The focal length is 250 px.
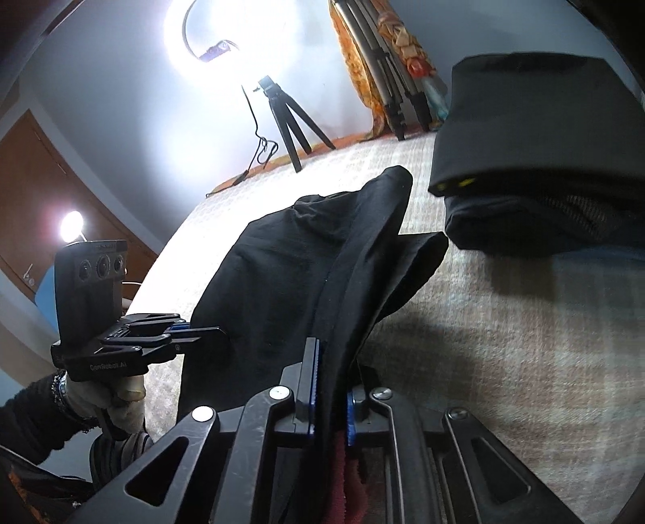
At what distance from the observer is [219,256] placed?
392mm

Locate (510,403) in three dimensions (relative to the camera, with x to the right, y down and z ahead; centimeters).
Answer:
(11.5, 7.7, 10.6)

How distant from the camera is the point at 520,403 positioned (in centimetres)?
10.3

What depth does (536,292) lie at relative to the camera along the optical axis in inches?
5.31

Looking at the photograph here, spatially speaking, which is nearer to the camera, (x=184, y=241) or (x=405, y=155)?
(x=405, y=155)

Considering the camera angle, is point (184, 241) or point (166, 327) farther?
point (184, 241)

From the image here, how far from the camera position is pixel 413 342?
164 millimetres

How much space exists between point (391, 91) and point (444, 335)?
1.165 ft

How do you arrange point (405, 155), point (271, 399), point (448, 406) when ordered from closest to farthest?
point (271, 399) → point (448, 406) → point (405, 155)

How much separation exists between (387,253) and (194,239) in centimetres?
54.6

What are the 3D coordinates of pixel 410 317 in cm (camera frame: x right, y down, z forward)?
(6.4, 2.9, 17.7)

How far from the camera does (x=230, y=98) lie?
0.44 meters

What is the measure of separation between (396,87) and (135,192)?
146.6 cm

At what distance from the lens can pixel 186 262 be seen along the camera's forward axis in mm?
462

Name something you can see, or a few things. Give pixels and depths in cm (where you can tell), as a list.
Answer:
- pants [290,274]
- tripod [282,109]: 37.6 cm
- blanket [524,343]: 12.3 cm

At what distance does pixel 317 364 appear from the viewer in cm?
8.6

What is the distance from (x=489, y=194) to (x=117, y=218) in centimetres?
205.2

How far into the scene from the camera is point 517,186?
0.373ft
